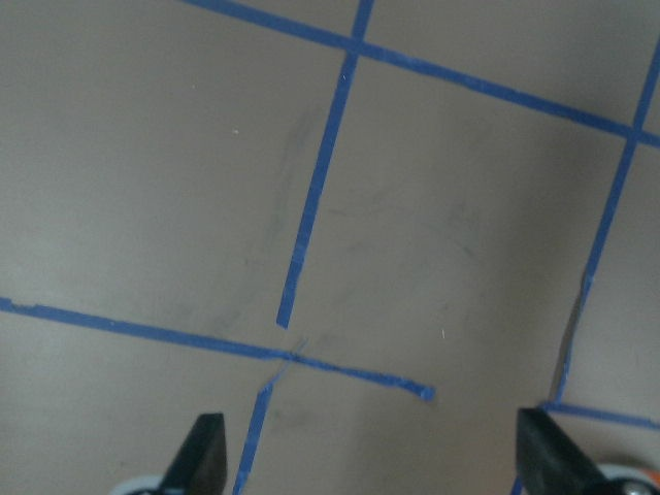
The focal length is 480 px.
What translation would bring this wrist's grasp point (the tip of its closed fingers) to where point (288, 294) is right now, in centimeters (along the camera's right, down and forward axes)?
(-4.5, -2.4, 20.1)

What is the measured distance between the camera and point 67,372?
1.140ft

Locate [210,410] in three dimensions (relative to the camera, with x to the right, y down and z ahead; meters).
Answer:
(-0.092, 0.124, 0.367)

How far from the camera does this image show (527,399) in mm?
403

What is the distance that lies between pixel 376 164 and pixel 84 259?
8.67 inches

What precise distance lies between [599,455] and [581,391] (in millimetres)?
66

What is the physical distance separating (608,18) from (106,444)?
500 mm

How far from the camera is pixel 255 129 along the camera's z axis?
34.0 cm

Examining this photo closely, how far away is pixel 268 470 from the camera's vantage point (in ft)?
1.25

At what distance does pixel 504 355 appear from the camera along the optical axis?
394 mm

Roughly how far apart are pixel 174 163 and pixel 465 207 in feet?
0.71

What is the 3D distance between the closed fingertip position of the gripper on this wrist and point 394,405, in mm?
240

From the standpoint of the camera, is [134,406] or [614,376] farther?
[614,376]

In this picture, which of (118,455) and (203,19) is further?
(118,455)

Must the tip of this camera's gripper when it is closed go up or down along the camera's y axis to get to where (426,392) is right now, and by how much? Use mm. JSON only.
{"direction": "down", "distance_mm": 59}

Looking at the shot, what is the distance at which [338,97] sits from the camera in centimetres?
34.4

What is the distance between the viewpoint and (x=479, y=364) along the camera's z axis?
0.39 meters

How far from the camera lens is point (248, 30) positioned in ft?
1.08

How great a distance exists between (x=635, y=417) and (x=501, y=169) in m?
0.26

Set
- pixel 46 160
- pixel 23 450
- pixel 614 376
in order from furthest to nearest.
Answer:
pixel 614 376
pixel 23 450
pixel 46 160

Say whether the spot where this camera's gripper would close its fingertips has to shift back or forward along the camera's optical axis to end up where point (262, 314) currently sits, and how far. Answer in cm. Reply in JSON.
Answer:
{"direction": "forward", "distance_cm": 20.0}

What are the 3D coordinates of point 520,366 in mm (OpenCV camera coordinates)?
(157, 98, 398)

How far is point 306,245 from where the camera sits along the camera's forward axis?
358mm

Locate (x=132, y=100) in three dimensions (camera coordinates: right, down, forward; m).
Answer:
(-0.135, -0.101, 0.326)

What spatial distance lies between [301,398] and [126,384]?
0.431 ft

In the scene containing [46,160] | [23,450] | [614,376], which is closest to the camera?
[46,160]
